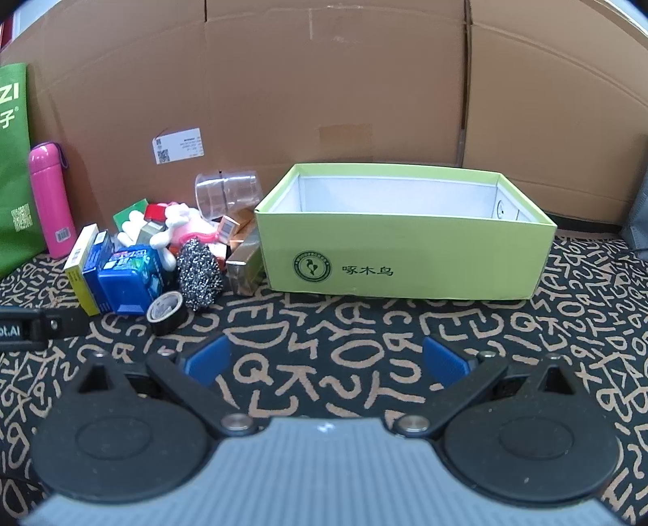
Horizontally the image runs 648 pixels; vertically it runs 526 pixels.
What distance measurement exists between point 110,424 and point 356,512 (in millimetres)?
52

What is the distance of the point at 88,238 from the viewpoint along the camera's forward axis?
281 mm

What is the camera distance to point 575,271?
31.5 centimetres

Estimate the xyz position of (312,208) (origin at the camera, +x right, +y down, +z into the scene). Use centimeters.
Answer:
(-1.7, -7.5, 40.5)

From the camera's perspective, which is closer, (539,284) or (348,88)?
(539,284)

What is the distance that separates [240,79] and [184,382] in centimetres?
37.2

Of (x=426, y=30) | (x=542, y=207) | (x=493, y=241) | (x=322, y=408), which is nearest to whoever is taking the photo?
(x=322, y=408)

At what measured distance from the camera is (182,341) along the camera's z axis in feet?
0.787

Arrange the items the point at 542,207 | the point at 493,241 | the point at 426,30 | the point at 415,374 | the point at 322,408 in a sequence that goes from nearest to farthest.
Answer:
the point at 322,408
the point at 415,374
the point at 493,241
the point at 426,30
the point at 542,207

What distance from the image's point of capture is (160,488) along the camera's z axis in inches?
1.32

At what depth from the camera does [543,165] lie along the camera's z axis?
0.358m

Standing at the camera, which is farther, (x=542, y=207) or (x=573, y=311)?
(x=542, y=207)

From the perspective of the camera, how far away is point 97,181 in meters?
0.383

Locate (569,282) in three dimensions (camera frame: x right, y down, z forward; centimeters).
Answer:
(31.7, 2.4, 29.5)

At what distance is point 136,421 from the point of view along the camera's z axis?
49 mm

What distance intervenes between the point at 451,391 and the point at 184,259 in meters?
0.279

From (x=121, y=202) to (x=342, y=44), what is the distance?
40.7 centimetres

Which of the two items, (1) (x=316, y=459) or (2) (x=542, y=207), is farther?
(2) (x=542, y=207)

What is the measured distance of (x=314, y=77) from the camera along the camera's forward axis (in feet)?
1.056

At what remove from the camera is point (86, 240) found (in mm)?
276

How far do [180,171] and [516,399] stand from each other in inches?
17.59

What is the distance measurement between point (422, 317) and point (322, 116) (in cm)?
26.8

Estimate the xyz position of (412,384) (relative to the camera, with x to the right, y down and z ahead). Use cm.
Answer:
(6.4, 8.9, 20.2)
